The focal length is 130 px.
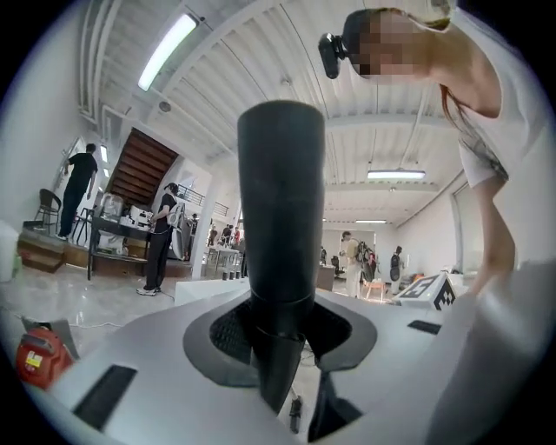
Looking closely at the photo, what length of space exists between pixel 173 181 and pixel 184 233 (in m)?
1.261

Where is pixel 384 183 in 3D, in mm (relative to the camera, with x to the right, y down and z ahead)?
(2651, -996, 2634)

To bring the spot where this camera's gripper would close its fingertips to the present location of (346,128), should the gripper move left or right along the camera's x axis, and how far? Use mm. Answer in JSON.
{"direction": "right", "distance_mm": 976}

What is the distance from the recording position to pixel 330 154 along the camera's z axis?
2.296 metres

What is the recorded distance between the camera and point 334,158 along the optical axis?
2.387 meters

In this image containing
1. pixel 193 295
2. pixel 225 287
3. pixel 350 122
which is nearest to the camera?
pixel 193 295

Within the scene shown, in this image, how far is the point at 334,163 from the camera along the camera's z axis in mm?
2536

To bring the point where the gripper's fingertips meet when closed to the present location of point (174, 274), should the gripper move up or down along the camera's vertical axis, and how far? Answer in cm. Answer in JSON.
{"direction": "down", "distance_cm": 98.4}

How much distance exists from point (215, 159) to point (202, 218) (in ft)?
4.730

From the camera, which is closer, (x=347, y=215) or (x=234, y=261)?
(x=234, y=261)

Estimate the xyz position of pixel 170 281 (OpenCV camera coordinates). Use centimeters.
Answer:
(-200.4, 108.0, 197.5)

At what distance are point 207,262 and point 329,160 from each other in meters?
3.881

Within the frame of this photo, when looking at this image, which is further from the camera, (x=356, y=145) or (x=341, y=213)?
(x=341, y=213)

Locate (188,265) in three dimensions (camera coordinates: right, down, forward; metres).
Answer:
(-1.977, 0.934, 2.576)

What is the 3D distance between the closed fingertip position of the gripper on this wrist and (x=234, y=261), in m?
3.884

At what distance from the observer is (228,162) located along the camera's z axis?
3.155 meters

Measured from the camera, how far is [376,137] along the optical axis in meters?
1.630

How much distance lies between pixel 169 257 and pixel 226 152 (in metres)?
2.678

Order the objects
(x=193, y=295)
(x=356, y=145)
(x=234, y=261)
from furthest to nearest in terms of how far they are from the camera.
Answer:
(x=234, y=261) → (x=356, y=145) → (x=193, y=295)

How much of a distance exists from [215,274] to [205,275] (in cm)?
26.8

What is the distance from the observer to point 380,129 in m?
1.452

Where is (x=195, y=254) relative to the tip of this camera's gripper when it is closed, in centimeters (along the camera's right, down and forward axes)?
(-185.9, 63.7, 259.4)

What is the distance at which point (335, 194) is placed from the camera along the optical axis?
3744 millimetres

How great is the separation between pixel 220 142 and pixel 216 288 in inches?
94.81

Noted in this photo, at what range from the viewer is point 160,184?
2.904 metres

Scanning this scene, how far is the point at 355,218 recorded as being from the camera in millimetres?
4407
